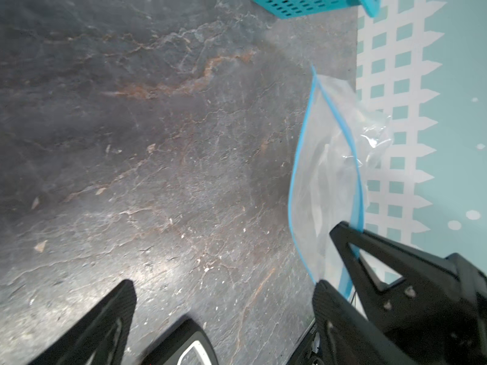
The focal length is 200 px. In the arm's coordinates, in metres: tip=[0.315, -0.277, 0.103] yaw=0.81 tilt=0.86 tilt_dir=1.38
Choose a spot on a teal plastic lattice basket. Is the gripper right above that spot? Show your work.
Teal plastic lattice basket: pixel (285, 12)
Spot straight below the gripper: (138, 242)
Offset right in the image ≈ 0.171 m
Offset up in the image ≈ 0.232 m
Image right, in the arm's axes = (cos(yaw), sin(yaw)) = (cos(0.81), sin(0.81)) = (0.689, 0.724)
Image up, in the arm's axes = (-sin(yaw), cos(yaw)) = (-0.724, 0.689)
Move = offset right × image right + offset up × image up = 0.171 × (0.689, 0.724) + 0.232 × (-0.724, 0.689) = (-0.050, 0.284) m
New position = tip + move = (0.315, -0.277) + (-0.050, 0.284) = (0.265, 0.007) m
Length of the move = √((-0.050)² + 0.284²) = 0.288 m
Lined up (within 0.02 m)? 0.288 ≥ 0.02, so no
